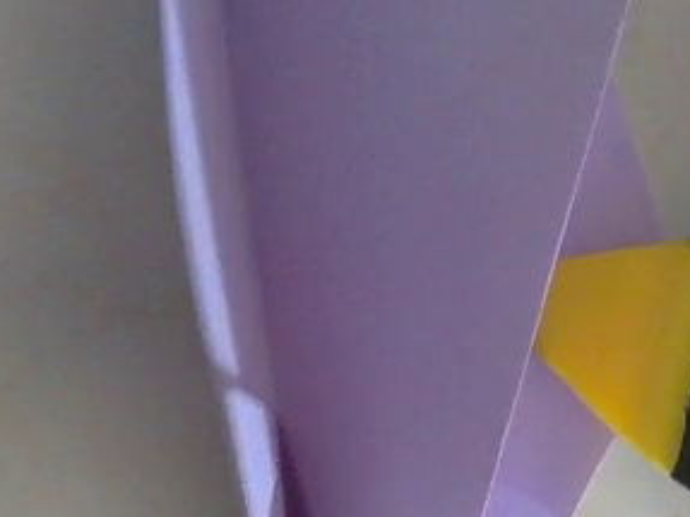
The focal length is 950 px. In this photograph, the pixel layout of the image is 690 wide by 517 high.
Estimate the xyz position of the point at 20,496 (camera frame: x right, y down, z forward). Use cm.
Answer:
(-4.3, 3.2, 13.1)

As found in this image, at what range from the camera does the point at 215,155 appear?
134mm

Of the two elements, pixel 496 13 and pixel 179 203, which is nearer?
pixel 496 13

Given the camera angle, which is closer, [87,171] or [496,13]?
[496,13]

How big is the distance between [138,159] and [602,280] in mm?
69

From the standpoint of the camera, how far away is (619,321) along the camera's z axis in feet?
0.448

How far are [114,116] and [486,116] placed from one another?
0.176ft

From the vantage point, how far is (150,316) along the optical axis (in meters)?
0.138

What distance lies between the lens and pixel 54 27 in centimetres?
12.9

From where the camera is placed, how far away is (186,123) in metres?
0.137

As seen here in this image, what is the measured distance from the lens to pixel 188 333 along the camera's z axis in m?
0.142

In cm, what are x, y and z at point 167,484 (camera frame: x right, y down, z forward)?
(-2.6, 3.3, 14.2)

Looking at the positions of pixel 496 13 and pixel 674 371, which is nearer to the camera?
pixel 496 13

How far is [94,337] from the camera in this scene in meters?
0.135

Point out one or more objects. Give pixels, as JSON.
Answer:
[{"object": "paper plane", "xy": [419, 152]}]

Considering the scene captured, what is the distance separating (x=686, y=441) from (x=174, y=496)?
75mm

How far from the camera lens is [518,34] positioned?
0.102 metres
